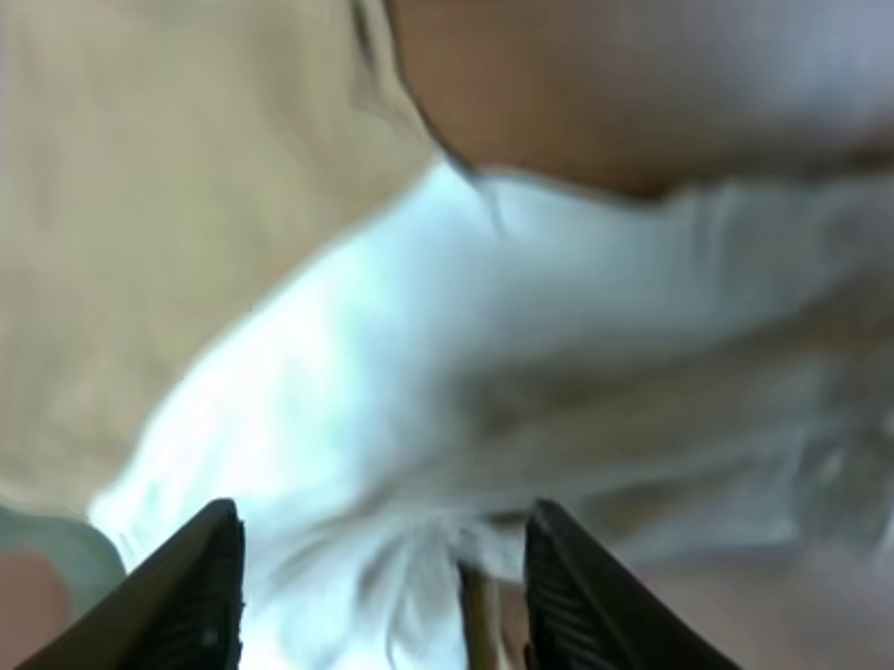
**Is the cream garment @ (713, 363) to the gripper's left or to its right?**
right

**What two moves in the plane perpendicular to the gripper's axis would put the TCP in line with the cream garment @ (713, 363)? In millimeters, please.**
right 98, then down 40

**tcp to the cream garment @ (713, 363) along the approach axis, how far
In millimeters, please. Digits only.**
106

